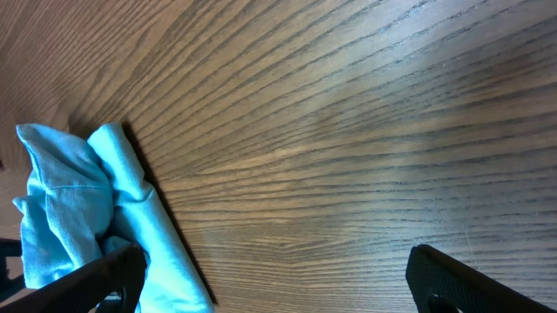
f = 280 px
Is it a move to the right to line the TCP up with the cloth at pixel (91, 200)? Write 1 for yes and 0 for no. 0
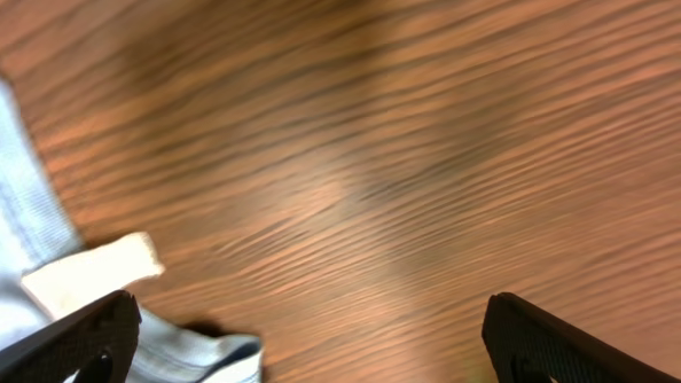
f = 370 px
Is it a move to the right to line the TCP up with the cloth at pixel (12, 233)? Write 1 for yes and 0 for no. 0
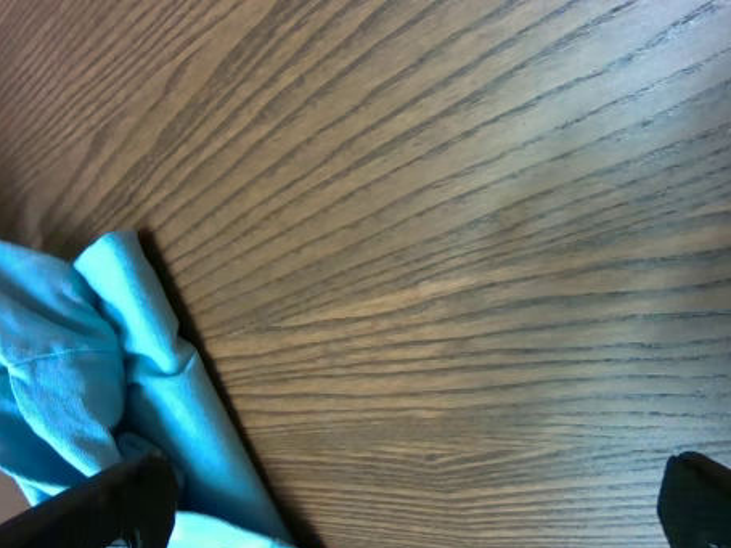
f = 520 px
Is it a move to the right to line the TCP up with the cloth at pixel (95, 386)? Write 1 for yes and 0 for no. 0
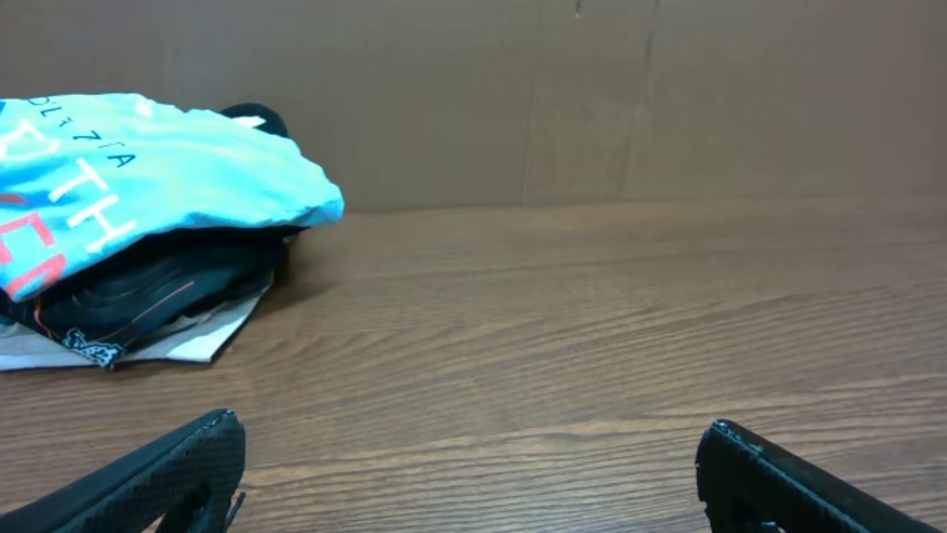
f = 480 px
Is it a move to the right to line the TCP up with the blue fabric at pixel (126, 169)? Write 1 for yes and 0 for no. 0
